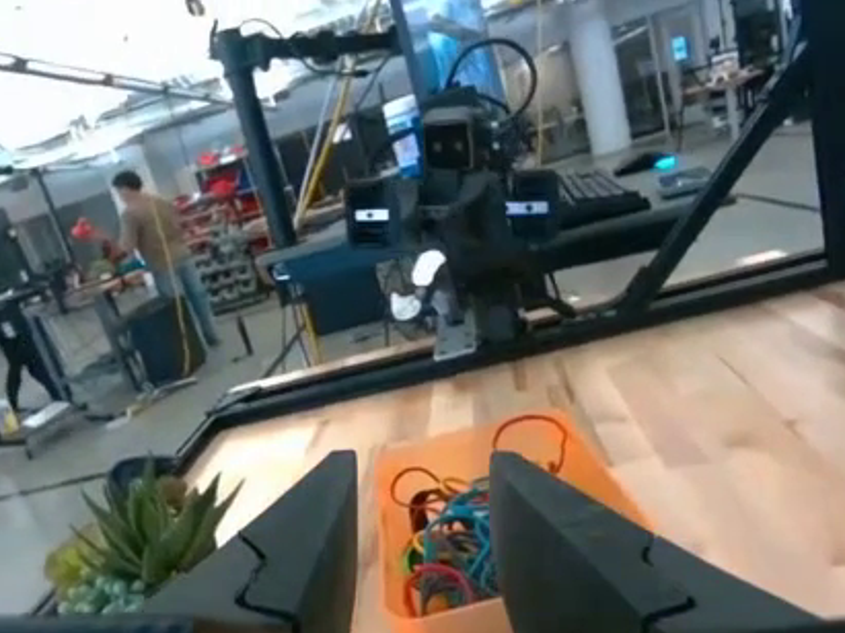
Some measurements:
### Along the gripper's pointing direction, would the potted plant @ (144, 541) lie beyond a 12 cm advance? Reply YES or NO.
YES

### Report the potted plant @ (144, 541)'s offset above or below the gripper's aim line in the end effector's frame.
16.4 cm down

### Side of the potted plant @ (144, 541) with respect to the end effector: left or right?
left

